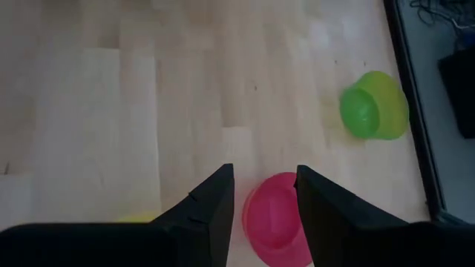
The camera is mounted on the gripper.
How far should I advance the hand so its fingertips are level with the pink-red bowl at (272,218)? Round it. 18 centimeters.
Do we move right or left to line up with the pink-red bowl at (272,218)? Right.
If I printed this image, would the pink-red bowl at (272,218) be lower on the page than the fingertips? Yes.
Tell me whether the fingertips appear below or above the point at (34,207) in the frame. Above.
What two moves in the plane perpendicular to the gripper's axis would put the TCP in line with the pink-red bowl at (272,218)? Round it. 4 centimeters right and 18 centimeters down.
